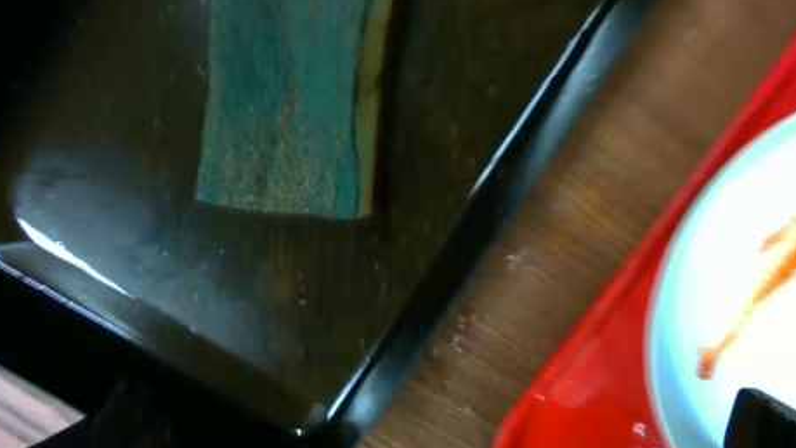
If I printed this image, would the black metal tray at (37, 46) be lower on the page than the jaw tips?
No.
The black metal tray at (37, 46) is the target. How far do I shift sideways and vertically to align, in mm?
The move is 152 mm left and 40 mm up.
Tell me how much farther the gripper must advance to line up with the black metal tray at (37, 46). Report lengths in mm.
The black metal tray at (37, 46): 143 mm.
